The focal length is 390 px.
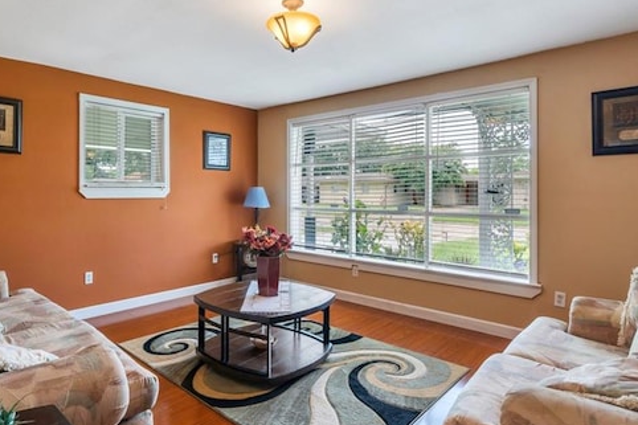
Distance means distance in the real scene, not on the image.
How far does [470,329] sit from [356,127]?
2353 millimetres

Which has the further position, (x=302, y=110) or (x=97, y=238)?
(x=302, y=110)

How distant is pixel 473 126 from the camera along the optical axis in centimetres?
377

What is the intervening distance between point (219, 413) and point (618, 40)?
374 cm

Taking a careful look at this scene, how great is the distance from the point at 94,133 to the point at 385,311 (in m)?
3.47

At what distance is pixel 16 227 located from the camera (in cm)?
316

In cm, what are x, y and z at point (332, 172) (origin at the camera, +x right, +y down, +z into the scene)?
(15, -50, 482)

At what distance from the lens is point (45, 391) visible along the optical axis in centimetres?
125

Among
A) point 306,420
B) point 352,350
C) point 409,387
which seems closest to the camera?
point 306,420

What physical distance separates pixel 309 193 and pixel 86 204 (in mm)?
2582

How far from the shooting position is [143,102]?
13.2 feet

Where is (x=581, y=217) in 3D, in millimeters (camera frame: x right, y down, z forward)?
(2013, 25, 3291)

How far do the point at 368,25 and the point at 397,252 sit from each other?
241 centimetres

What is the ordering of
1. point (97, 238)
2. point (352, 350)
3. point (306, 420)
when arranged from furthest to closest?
point (97, 238)
point (352, 350)
point (306, 420)

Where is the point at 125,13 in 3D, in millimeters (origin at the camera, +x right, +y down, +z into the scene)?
(-1255, -1286, 2340)

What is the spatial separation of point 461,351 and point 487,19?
243 centimetres

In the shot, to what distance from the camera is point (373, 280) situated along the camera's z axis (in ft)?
14.4

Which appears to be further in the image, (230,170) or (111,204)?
(230,170)

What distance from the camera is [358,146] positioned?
179 inches

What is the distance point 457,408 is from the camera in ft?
5.22

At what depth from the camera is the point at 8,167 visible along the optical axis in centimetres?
309

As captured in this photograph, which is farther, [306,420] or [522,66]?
[522,66]

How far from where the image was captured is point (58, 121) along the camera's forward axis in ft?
11.1
